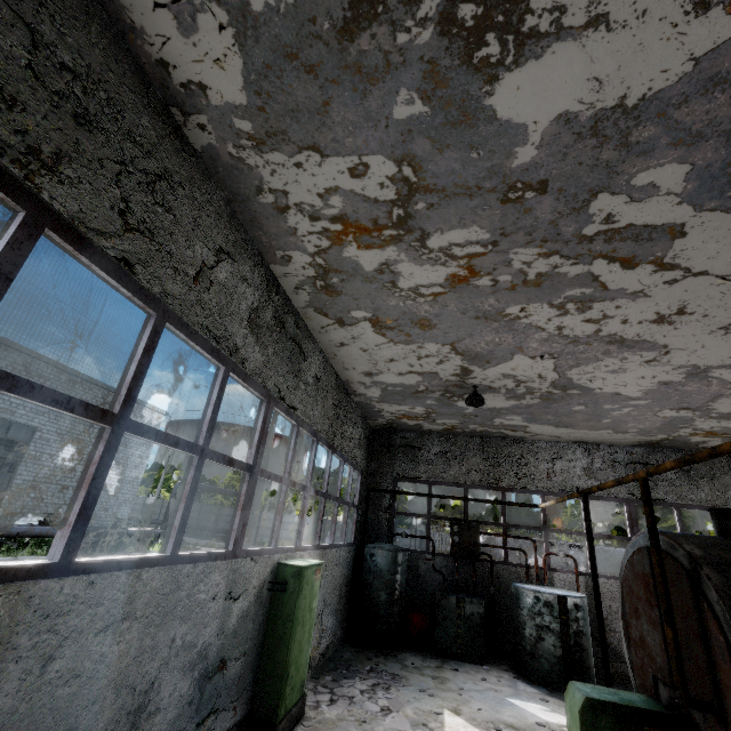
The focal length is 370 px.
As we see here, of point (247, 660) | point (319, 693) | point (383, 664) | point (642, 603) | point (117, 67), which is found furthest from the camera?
point (383, 664)

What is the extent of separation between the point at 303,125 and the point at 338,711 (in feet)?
31.3

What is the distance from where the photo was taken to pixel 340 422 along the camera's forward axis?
1030cm

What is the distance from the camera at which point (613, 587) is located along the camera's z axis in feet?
37.5

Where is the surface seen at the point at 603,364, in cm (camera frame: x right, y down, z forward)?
(504, -1, 773)

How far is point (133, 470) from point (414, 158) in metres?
36.8

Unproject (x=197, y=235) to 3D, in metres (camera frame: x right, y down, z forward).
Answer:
(-1.94, -1.50, 4.22)

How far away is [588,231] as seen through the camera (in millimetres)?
4582

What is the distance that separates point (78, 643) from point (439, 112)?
559 cm

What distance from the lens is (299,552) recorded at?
24.8 ft

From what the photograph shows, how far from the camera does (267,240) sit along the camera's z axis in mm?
5395

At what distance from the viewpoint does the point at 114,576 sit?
10.7ft

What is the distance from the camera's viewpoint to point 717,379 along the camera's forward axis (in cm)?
776

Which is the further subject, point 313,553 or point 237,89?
point 313,553

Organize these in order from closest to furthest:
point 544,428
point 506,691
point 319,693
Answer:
1. point 319,693
2. point 506,691
3. point 544,428

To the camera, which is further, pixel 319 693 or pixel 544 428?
pixel 544 428

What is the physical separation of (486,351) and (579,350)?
1.77 metres

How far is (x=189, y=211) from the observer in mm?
4078

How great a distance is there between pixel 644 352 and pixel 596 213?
4138 millimetres

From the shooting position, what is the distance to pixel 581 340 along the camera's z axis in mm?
6957

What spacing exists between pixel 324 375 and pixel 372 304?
2.81m

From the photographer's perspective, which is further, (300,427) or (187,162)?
(300,427)

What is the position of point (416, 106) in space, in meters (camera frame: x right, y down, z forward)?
(0.48, -2.46, 3.48)
